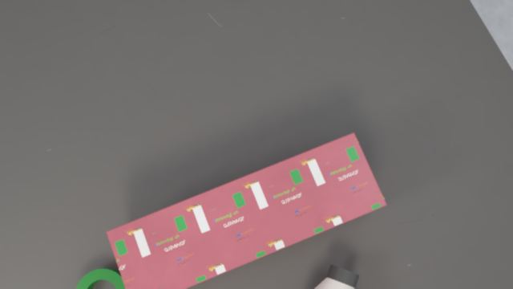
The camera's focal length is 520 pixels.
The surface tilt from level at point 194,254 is 0 degrees.
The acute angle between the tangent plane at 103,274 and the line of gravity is 90 degrees.
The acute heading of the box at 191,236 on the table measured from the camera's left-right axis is 22 degrees.
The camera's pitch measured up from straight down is 12 degrees.
